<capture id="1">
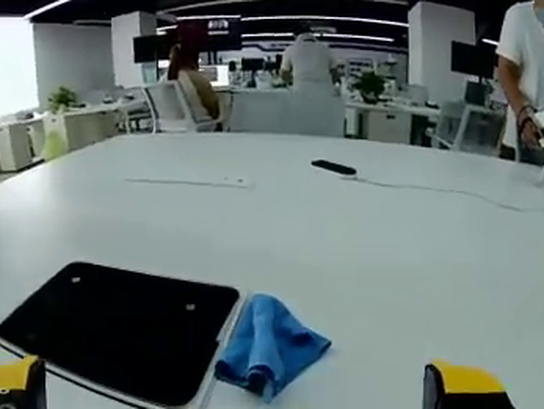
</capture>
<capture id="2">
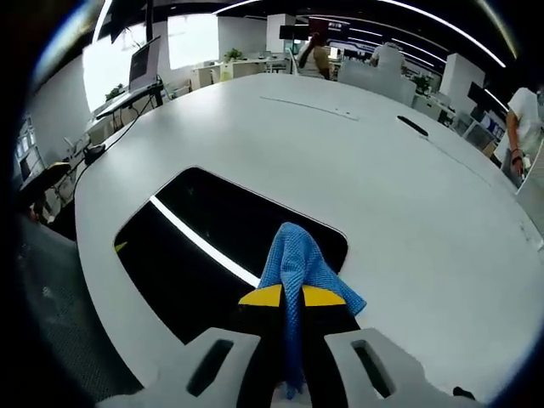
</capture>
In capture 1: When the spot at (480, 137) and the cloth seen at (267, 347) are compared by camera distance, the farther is the spot at (480, 137).
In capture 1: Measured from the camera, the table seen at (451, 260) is 0.40 meters away.
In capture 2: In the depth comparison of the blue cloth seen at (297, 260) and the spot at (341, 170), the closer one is the blue cloth seen at (297, 260).
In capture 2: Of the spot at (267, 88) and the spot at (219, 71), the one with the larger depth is the spot at (219, 71).
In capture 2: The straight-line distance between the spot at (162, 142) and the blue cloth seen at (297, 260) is 0.36 meters.
